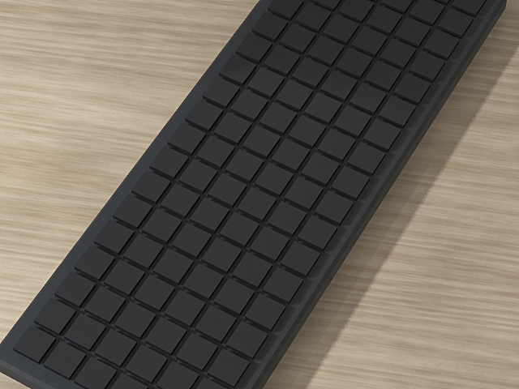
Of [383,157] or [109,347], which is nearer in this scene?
[109,347]

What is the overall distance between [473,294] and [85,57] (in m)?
0.276

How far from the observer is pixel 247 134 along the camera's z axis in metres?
0.892

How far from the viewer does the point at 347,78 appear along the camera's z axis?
2.985 ft

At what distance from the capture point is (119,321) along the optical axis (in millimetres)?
822

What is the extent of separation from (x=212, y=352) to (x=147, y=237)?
0.079 m

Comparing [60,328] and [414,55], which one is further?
[414,55]

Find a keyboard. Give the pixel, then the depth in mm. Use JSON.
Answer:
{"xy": [248, 198], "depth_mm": 864}

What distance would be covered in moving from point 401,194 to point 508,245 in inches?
2.64

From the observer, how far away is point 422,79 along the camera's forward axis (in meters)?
0.909

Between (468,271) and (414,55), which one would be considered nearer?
(468,271)

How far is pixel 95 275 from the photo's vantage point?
0.837m

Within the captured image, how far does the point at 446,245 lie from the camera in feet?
2.839

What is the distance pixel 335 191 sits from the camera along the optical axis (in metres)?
0.869

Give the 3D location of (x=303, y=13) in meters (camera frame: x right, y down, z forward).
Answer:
(0.026, -0.109, 0.938)

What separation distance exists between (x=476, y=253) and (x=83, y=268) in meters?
0.215

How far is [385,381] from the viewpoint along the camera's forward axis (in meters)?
0.819

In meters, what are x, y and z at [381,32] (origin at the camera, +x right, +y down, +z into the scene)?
(0.073, -0.097, 0.932)
